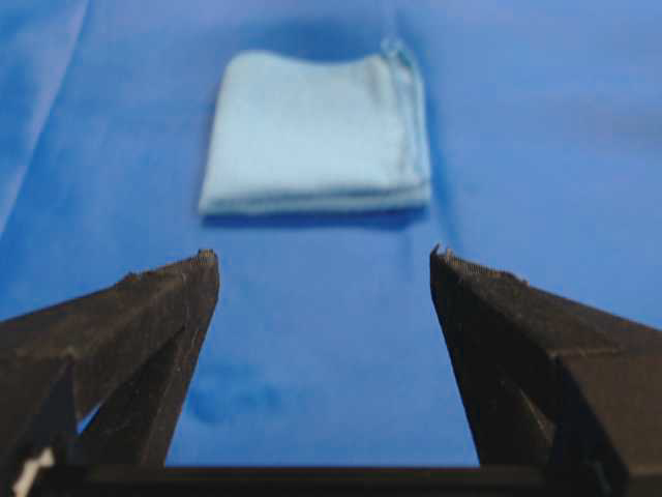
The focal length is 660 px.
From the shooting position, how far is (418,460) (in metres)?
0.32

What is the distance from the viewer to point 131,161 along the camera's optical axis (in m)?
0.46

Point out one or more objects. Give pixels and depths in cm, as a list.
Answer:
- light blue towel (316, 134): 44.3 cm

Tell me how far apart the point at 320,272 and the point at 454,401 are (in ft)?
0.36

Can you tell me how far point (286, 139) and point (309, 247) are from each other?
83 millimetres

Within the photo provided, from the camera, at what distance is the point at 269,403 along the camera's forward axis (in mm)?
342

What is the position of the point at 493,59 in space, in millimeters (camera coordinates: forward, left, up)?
(517, -138, 145)

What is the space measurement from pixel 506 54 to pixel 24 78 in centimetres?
38.2

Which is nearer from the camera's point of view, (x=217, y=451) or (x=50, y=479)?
(x=50, y=479)

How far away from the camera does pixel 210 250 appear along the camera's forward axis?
1.331 feet

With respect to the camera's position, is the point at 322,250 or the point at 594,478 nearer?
the point at 594,478

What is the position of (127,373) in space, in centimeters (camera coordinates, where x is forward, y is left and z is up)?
(11.0, 3.2, -2.2)

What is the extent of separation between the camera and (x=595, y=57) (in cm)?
51.5

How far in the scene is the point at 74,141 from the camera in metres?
0.47

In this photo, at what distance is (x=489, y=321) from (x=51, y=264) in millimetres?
339

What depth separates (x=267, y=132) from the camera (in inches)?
17.60

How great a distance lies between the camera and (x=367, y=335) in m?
0.37
